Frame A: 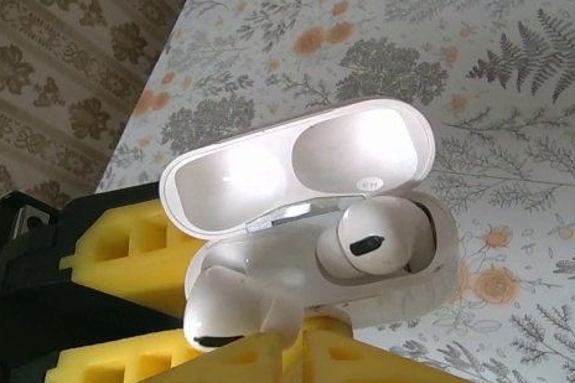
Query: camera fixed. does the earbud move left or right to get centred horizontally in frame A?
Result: left
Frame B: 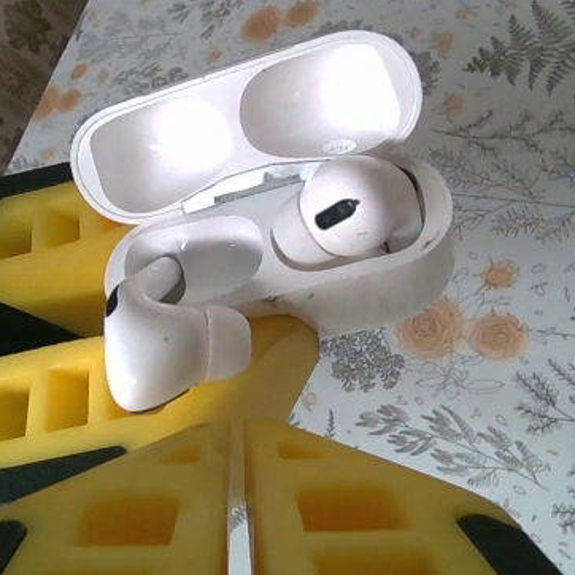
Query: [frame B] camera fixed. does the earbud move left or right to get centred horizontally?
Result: right
